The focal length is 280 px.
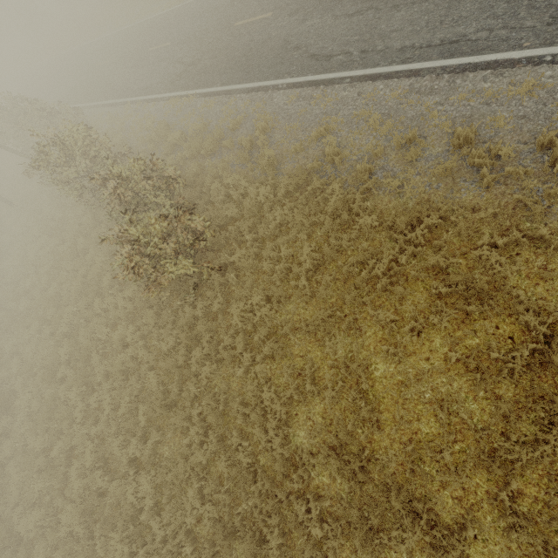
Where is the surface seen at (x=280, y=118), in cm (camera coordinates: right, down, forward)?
(5, -558, 968)

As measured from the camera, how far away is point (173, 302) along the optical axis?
9352 mm

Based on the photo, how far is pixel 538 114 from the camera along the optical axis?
19.3 ft

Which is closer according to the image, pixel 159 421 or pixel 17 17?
pixel 159 421

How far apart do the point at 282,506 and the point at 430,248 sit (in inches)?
241

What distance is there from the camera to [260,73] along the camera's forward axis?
35.4 ft

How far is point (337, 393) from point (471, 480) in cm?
250

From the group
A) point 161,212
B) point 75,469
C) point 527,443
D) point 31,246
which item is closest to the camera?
point 527,443

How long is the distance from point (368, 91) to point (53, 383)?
14.4 m

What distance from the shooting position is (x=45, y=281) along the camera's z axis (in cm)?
1307

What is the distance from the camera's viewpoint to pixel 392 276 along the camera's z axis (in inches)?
250

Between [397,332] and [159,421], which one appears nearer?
[397,332]

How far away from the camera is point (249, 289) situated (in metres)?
8.06

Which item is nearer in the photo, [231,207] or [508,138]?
[508,138]

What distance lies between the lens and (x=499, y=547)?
4.27 metres

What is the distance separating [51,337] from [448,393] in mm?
13197

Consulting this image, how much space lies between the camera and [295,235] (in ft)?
25.7

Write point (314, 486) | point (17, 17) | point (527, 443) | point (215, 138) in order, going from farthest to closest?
point (17, 17) > point (215, 138) > point (314, 486) > point (527, 443)

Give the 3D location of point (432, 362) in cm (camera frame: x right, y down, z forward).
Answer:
(299, 163, 546)

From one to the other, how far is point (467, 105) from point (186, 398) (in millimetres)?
10371

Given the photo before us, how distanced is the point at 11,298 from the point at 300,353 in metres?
16.3

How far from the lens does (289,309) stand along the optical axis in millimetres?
7270
